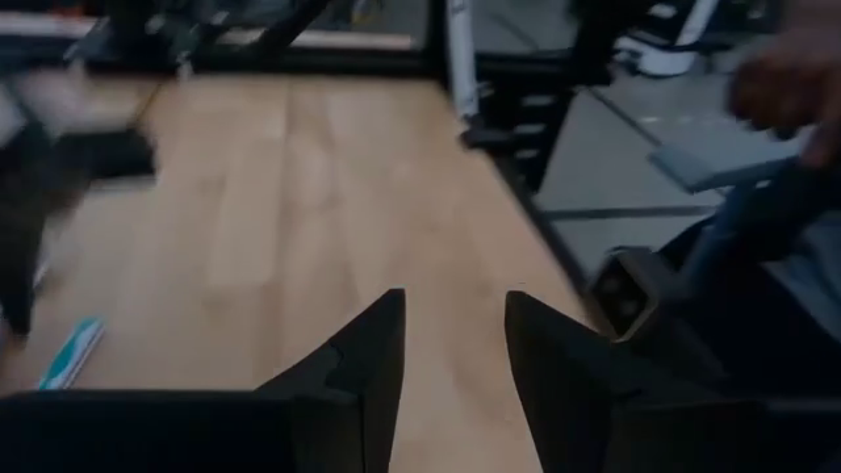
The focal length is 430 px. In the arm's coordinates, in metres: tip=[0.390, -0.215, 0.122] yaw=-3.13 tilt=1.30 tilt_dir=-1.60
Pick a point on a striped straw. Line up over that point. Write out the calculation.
Striped straw: at (68, 355)
Spot straight below the gripper: below the picture
Offset right in the picture ≈ -0.174 m
Offset up in the picture ≈ 0.060 m
Picture right, in the arm's axes = (cos(yaw), sin(yaw)) = (cos(-3.13), sin(-3.13)) = (-1.000, -0.012)
Picture up, in the arm's axes = (-sin(yaw), cos(yaw)) = (0.012, -1.000)
Move = offset right × picture right + offset up × picture up = -0.174 × (-1.000, -0.012) + 0.060 × (0.012, -1.000) = (0.175, -0.058) m
Target = tip + move = (0.390, -0.215) + (0.175, -0.058) = (0.565, -0.273) m
Length of the move = √(0.175² + (-0.058)²) = 0.184 m
Lined up before moving (within 0.02 m)? 0.184 ≥ 0.02, so no
